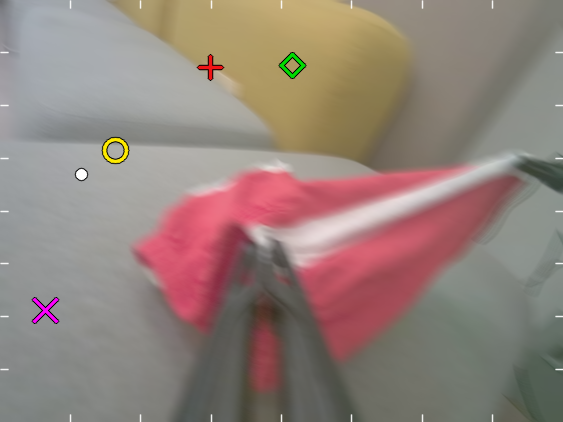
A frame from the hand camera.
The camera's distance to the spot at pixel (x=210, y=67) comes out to 1.108 m.
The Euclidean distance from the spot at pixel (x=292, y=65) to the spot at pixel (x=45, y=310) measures 0.812 m.
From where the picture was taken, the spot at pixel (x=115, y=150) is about 0.342 m away.
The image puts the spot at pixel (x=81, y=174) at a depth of 0.274 m.
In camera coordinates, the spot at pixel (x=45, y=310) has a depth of 0.158 m.
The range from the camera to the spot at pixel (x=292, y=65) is 0.803 m.
